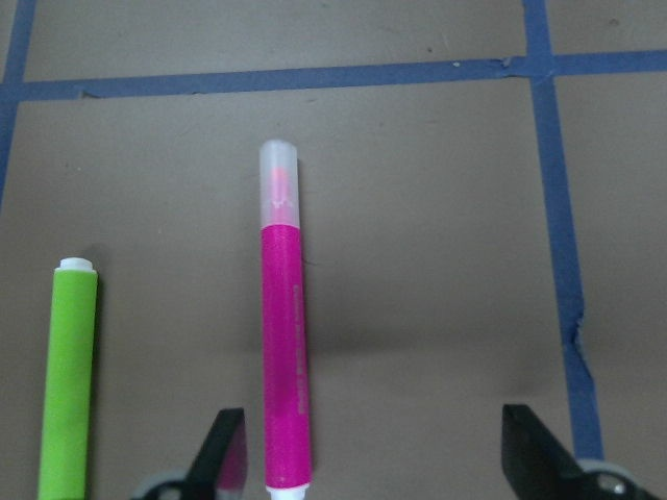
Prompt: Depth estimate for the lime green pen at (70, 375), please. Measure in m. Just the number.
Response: 0.182

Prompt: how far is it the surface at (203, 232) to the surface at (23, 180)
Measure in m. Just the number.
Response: 0.088

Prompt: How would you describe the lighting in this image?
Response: The lighting is rather dim, with soft shadows on the surface.

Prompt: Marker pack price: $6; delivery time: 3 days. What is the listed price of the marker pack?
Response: $6

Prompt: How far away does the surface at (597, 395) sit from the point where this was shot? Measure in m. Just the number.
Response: 0.174

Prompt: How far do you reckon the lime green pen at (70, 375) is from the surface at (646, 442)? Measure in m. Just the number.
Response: 0.210

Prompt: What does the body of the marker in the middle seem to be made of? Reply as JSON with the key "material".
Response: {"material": "plastic"}

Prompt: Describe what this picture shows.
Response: Two brightly coloured markers, one pink and one green, lie on a brownish-grey surface marked with strips of blue tape, with dark gripper fingers at the bottom edge.

